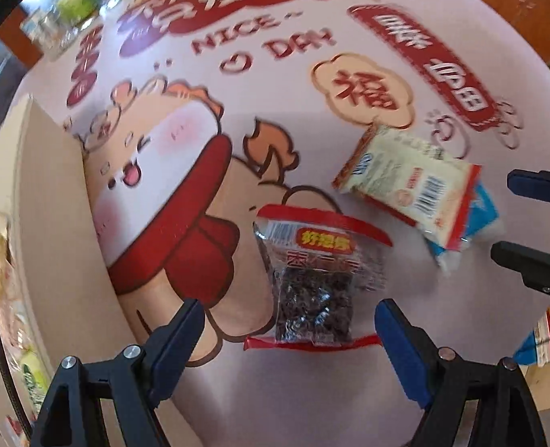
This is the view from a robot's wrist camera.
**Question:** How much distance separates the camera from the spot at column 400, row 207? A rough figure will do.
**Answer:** 12 centimetres

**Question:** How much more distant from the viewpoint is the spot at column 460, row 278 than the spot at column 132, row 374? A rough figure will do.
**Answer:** 8 centimetres

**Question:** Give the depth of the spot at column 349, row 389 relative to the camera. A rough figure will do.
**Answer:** 12 centimetres

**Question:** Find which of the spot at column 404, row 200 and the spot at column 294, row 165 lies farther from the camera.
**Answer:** the spot at column 294, row 165

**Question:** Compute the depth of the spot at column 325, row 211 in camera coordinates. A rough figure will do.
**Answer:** 14 centimetres

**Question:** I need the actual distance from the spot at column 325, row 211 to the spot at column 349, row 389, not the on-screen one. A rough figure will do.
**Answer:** 11 centimetres

